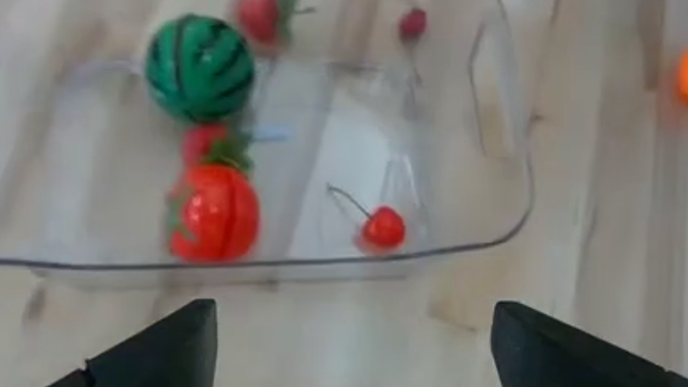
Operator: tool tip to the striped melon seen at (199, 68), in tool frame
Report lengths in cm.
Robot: left: 6.8; up: 3.5; forward: 20.8
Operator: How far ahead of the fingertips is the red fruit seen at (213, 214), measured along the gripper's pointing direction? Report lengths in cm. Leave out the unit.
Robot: 16.5
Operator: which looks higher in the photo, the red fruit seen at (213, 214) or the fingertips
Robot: the red fruit seen at (213, 214)
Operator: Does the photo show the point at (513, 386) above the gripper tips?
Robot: no
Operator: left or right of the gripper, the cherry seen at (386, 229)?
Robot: right
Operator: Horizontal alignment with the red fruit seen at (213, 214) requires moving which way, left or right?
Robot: left
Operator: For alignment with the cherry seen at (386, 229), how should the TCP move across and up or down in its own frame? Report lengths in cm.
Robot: right: 3.5; down: 5.5
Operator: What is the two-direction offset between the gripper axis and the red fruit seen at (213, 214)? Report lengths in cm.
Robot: left: 5.8; down: 3.3
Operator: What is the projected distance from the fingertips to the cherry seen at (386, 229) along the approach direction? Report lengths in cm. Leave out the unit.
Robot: 20.2
